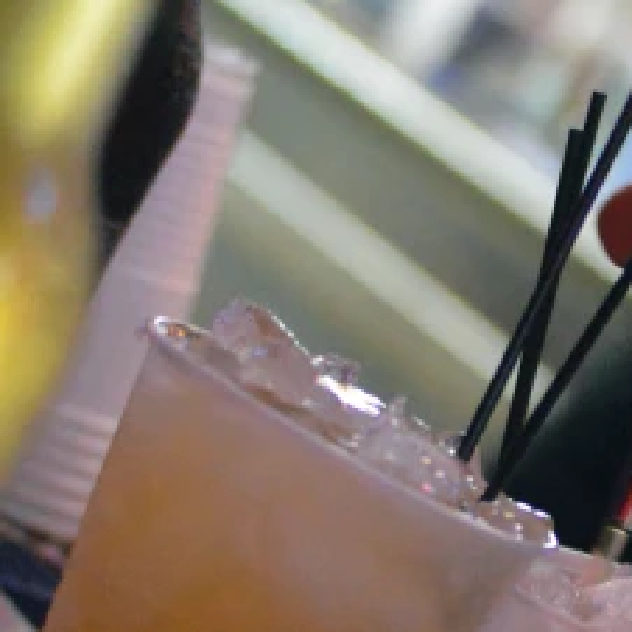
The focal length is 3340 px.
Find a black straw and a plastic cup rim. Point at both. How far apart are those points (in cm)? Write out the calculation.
Black straw: at (552, 272), depth ≈ 58.3 cm
Plastic cup rim: at (331, 446), depth ≈ 54.1 cm
Offset across the image ≈ 4.7 cm
Depth offset = 58.3 − 54.1 = 4.2 cm
Straight-line distance = √(offset across the image² + depth offset²) = √(4.7² + 4.2²) = 6.3 cm
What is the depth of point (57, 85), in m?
0.627
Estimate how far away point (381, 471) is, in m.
0.546
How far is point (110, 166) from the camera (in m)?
0.644
